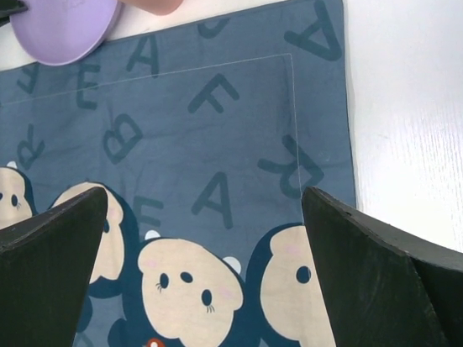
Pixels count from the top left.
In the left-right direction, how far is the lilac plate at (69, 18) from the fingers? 190 mm left
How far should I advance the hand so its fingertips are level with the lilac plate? about 343 mm
